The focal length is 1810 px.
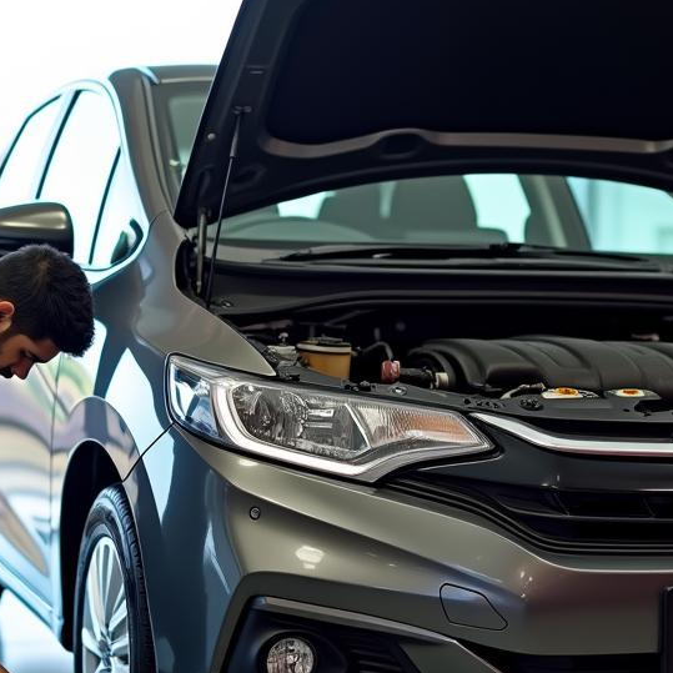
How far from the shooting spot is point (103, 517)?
3.58 metres

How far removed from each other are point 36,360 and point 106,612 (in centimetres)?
58

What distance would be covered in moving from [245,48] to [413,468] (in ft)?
3.09

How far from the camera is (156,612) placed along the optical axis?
10.6 feet

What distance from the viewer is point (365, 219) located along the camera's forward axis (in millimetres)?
4347

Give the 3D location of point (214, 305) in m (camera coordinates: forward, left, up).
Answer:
(3.54, 0.24, 0.06)

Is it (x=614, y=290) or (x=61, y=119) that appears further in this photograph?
(x=61, y=119)

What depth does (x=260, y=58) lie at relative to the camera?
3.53 metres

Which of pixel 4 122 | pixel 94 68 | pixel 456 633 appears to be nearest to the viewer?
pixel 456 633

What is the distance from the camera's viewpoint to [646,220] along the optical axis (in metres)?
10.7

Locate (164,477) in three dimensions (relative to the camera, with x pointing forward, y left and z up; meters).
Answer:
(3.26, 0.31, -0.25)

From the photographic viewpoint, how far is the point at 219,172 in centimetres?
364

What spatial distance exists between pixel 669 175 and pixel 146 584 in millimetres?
1661

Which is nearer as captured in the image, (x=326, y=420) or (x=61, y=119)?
(x=326, y=420)

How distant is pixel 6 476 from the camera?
15.1ft

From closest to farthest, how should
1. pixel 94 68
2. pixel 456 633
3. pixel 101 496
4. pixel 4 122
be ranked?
pixel 456 633 < pixel 101 496 < pixel 94 68 < pixel 4 122

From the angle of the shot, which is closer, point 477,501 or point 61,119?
point 477,501

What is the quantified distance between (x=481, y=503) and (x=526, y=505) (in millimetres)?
78

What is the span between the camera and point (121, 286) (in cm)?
378

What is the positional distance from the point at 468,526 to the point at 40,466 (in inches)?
59.0

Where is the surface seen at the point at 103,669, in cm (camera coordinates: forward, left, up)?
(360, 46, -66)

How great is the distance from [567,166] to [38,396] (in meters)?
1.33

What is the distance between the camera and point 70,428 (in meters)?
3.89
